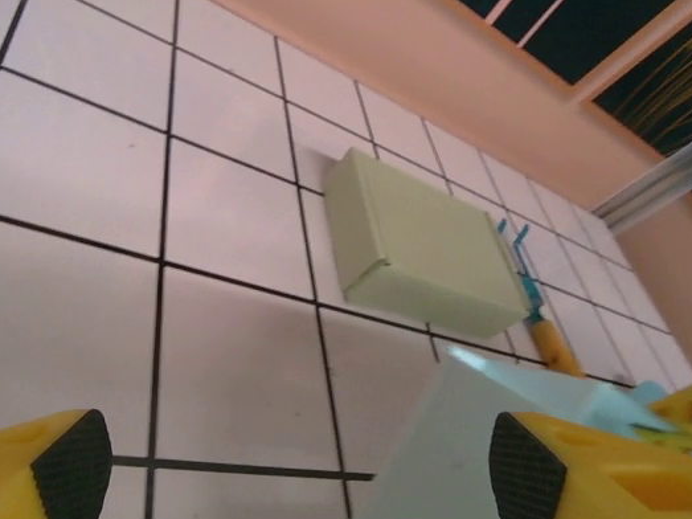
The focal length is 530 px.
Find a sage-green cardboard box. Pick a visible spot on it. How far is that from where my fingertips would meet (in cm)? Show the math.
Where the fingertips would meet: pixel (300, 436), depth ~ 9.4 cm
Sage-green cardboard box: pixel (420, 254), depth ~ 34.2 cm
Ahead = object depth - fingertip depth = 34.2 - 9.4 = 24.8 cm
Right of the fingertips ~ 8.2 cm
Down from the fingertips ~ -2.8 cm
Straight-line distance = sqrt(ahead**2 + right**2 + down**2) = sqrt(24.8**2 + 8.2**2 + (-2.8)**2) = 26.3 cm
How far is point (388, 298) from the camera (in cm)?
34.1
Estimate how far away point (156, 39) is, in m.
0.383
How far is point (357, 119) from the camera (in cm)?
49.9
